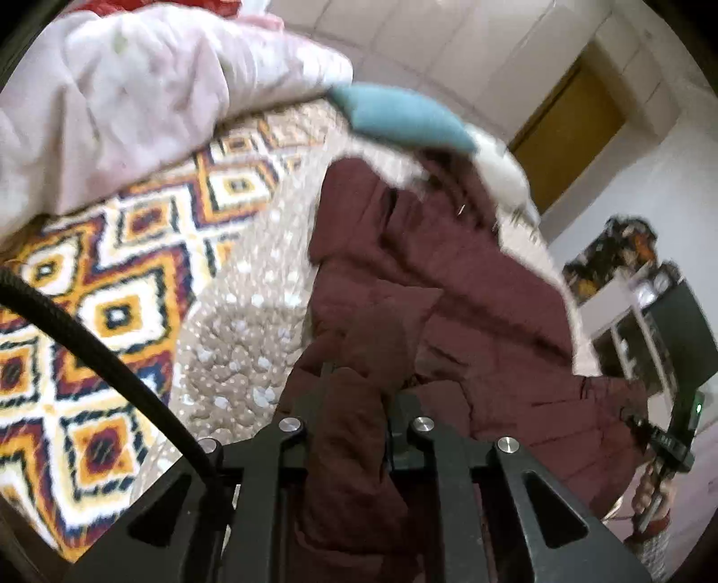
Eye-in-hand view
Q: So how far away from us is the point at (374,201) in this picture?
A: Approximately 12.4 in
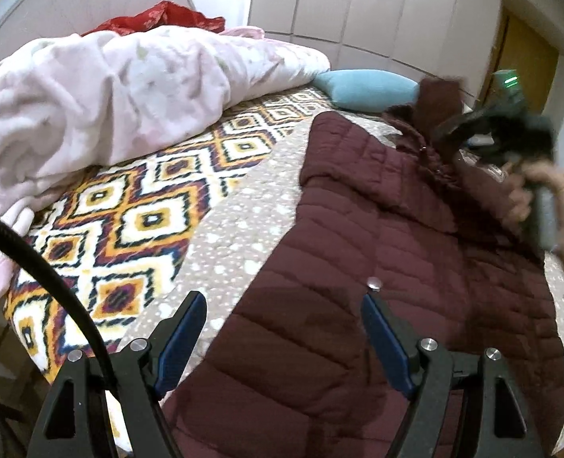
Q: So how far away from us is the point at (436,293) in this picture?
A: Approximately 9.0 in
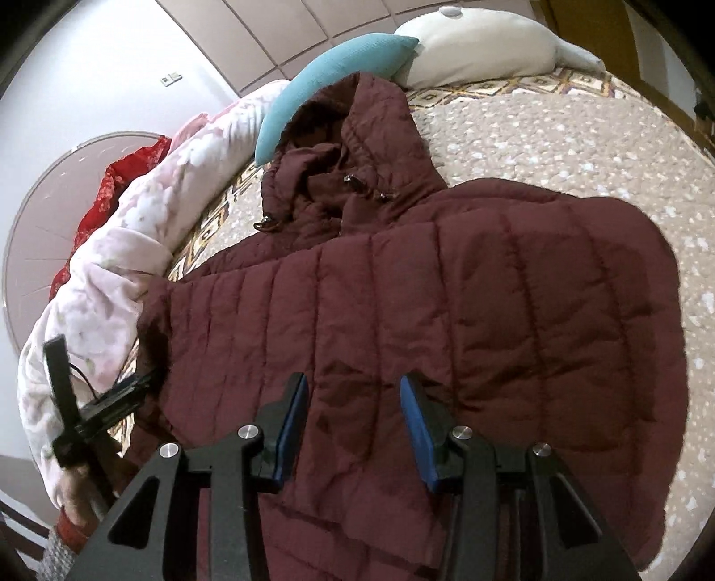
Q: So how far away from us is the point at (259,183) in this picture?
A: Approximately 20.2 in
